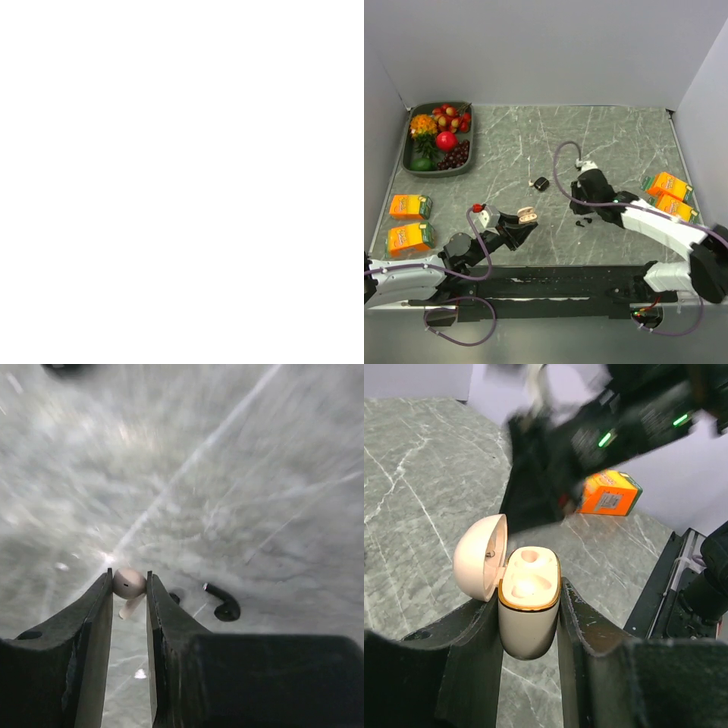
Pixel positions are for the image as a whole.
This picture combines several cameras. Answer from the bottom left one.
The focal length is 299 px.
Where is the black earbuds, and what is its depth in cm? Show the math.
Position in the image: (222, 605)
Opposite edges: (216, 586), (231, 621)
Size in pixels = √((231 − 216)² + (621 − 586)²) = 38 px
True size ≈ 2.6 cm
Depth = focal length × true size ÷ size in pixels = 299 × 2.6 ÷ 38 = 20.5 cm
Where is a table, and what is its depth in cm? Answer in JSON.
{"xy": [6, 478], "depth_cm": 23.4}
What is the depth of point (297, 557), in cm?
19.9
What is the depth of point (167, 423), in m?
0.202
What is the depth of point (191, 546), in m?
0.213
